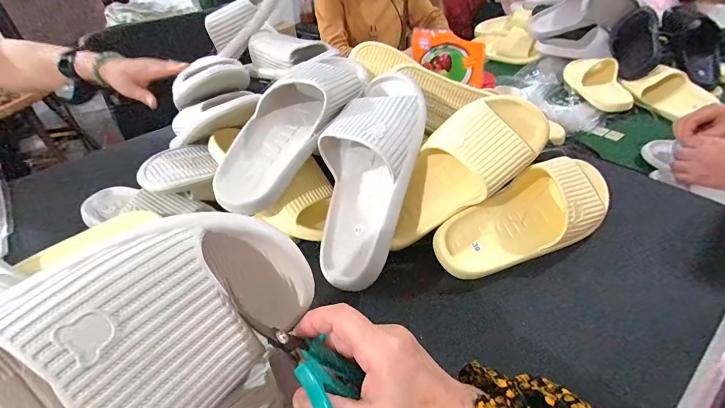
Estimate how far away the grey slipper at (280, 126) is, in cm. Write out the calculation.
Edge pixels: (340, 57), (223, 207)
Physical span across the line of sight ≈ 25.3 cm
Span in the image = sqrt((340 - 223)^2 + (207 - 57)^2) = 190 px
Focal length ≈ 360 px
Depth = focal length * physical span / span in the image = 360 * 25.3 / 190 = 47.9 cm
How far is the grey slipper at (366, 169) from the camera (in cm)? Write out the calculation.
Edge pixels: (396, 73), (331, 285)
Physical span across the line of sight ≈ 27.3 cm
Span in the image = sqrt((396 - 331)^2 + (285 - 73)^2) = 222 px
Depth = focal length * physical span / span in the image = 360 * 27.3 / 222 = 44.3 cm
